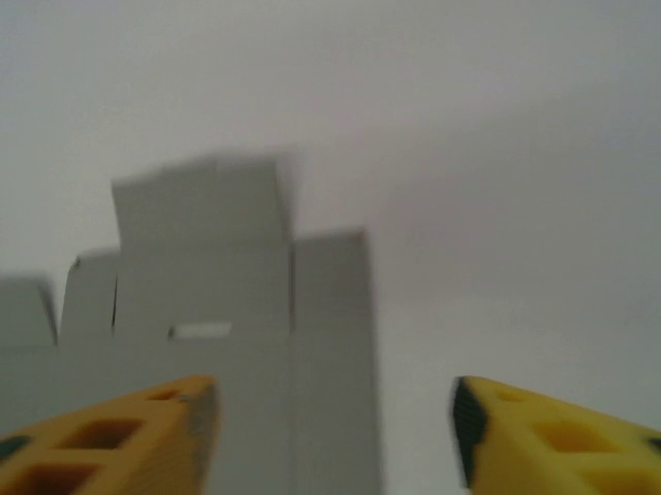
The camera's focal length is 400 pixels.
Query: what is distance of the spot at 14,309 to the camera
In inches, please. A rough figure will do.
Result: roughly 10 in
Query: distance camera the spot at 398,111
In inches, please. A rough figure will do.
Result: roughly 8 in
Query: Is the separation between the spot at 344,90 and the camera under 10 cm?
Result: no
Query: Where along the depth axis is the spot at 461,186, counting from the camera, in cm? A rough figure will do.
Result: roughly 20 cm
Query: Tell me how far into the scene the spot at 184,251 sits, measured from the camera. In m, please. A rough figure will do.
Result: roughly 0.22 m
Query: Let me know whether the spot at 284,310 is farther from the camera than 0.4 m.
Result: no
